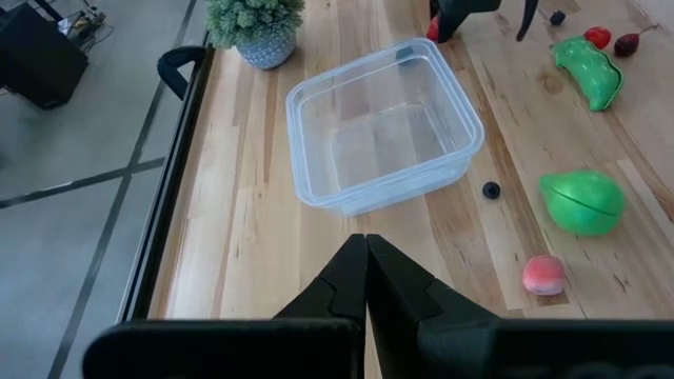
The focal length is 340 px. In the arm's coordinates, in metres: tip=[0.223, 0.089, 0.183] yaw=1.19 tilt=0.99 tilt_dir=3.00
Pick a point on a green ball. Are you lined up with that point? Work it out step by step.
Green ball: at (583, 196)
Going straight down, the gripper lands at: (439, 351)
Error right in the image ≈ 0.121 m
Error up in the image ≈ 0.088 m
Image right, in the arm's axes = (cos(yaw), sin(yaw)) = (cos(1.19), sin(1.19)) = (0.372, 0.928)
Image up, in the arm's axes = (-sin(yaw), cos(yaw)) = (-0.928, 0.372)
Move = error right × image right + error up × image up = 0.121 × (0.372, 0.928) + 0.088 × (-0.928, 0.372) = (-0.037, 0.145) m
Goal = tip + move = (0.223, 0.089) + (-0.037, 0.145) = (0.186, 0.234) m
Distance to move = √((-0.037)² + 0.145²) = 0.150 m
Lined up (within 0.02 m)? 0.150 ≥ 0.02, so no
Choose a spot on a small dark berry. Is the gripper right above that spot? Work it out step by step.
Small dark berry: at (492, 188)
Going straight down, the gripper lands at: (439, 351)
Error right in the image ≈ 0.068 m
Error up in the image ≈ 0.131 m
Image right, in the arm's axes = (cos(yaw), sin(yaw)) = (cos(1.19), sin(1.19)) = (0.372, 0.928)
Image up, in the arm's axes = (-sin(yaw), cos(yaw)) = (-0.928, 0.372)
Move = error right × image right + error up × image up = 0.068 × (0.372, 0.928) + 0.131 × (-0.928, 0.372) = (-0.096, 0.112) m
Goal = tip + move = (0.223, 0.089) + (-0.096, 0.112) = (0.127, 0.201) m
Distance to move = √((-0.096)² + 0.112²) = 0.148 m
Lined up (within 0.02 m)? 0.148 ≥ 0.02, so no
